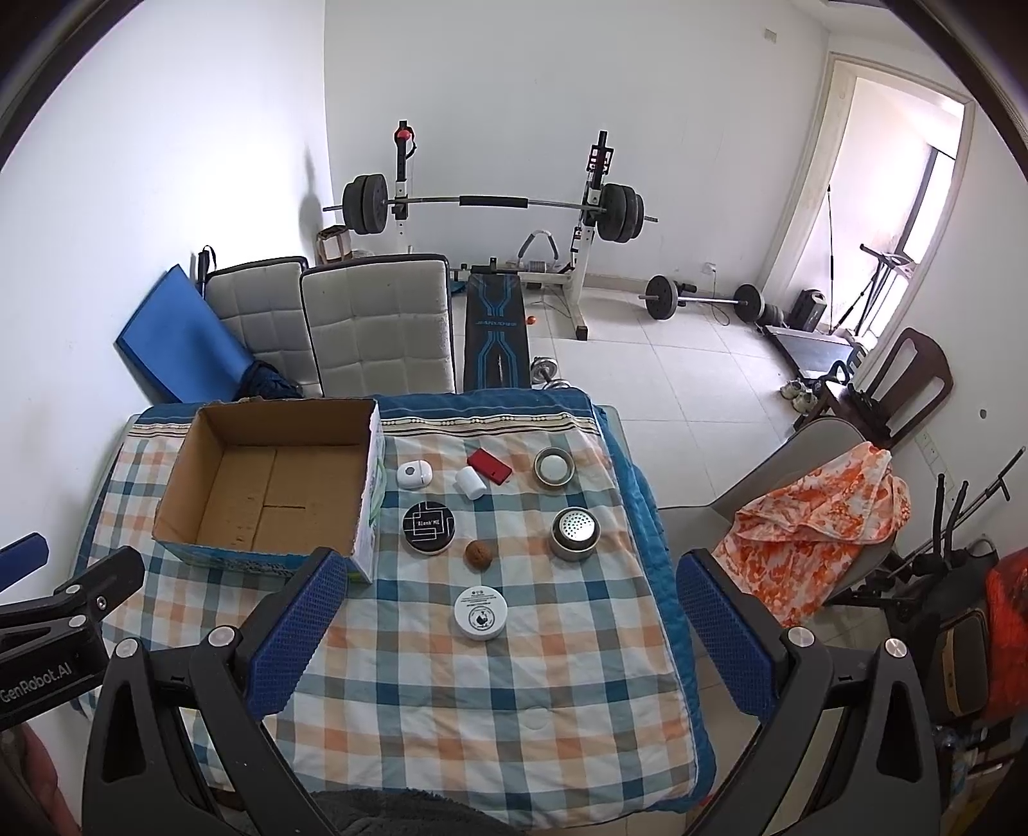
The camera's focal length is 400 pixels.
What's the depth of the metal shaker in this frame? Say it as you would aloud. Five hundred seventeen millimetres
Which is nearer in depth, the brown nut or the checked cloth? The checked cloth
Figure out whether the black round tin @ (429, 528) or the white round tin @ (479, 615) is nearer the camera. The white round tin
need width of the black round tin @ (429, 528)
Say it as you would aloud. Seventy-four millimetres
